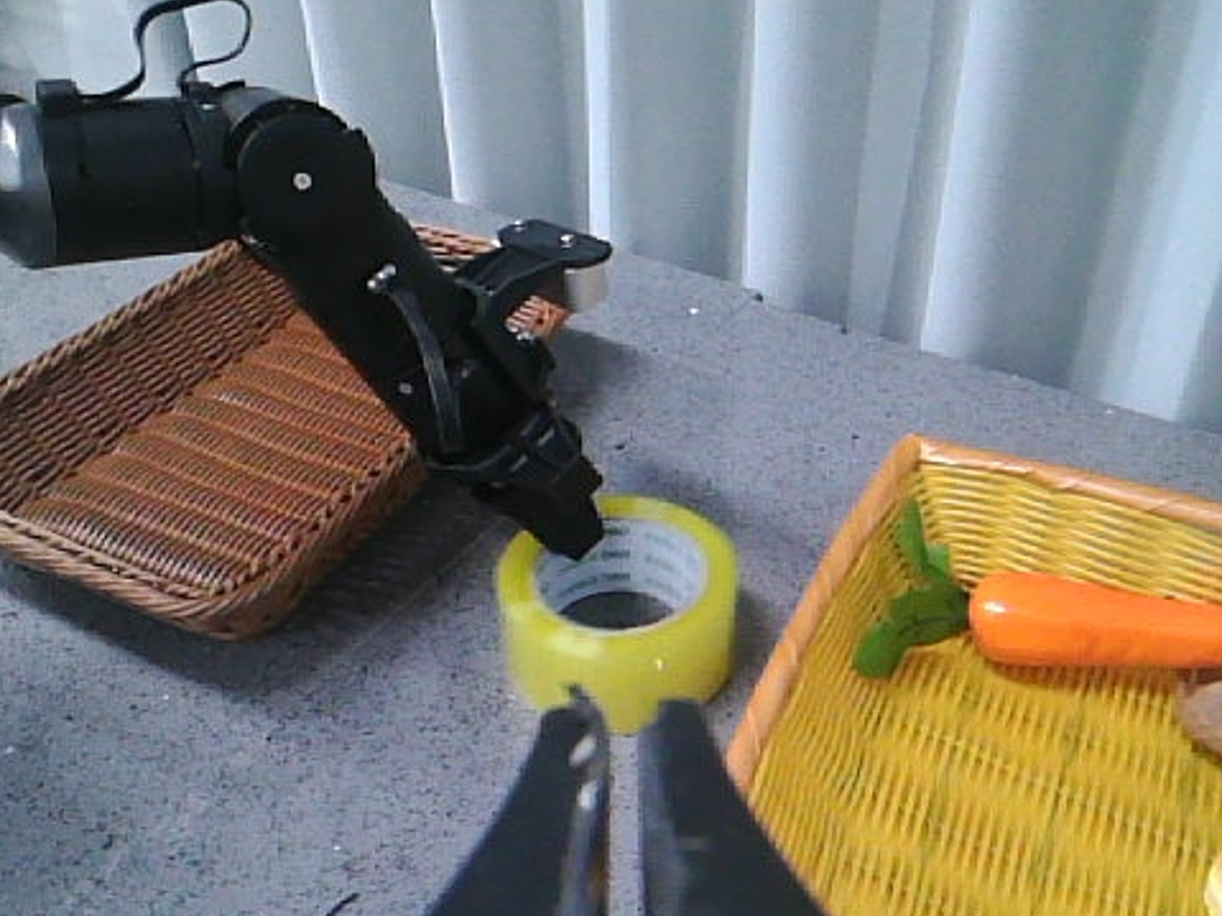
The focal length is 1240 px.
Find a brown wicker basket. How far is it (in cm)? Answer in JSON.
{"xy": [184, 460], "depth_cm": 70.9}
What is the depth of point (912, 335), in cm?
83.0
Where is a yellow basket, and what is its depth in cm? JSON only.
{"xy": [1008, 830], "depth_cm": 49.9}
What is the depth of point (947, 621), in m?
0.563
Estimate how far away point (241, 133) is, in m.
0.447
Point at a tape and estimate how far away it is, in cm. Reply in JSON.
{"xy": [662, 570], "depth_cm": 60.8}
